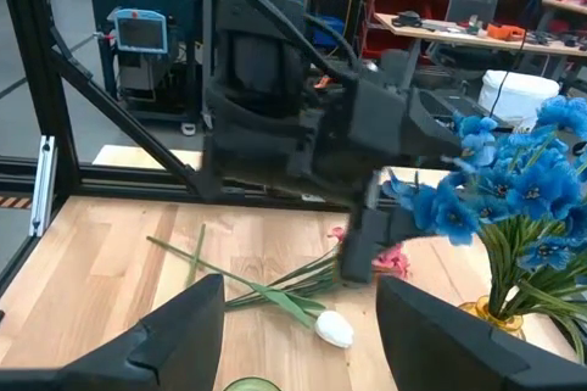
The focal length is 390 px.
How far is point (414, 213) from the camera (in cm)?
27.4
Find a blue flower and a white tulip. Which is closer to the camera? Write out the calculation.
Blue flower: at (547, 251), depth ≈ 27.5 cm
White tulip: at (333, 327), depth ≈ 46.2 cm
Compare the depths: 27.5 < 46.2
Closer to the camera: blue flower
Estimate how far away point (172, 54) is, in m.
2.60
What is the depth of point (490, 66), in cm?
325.5
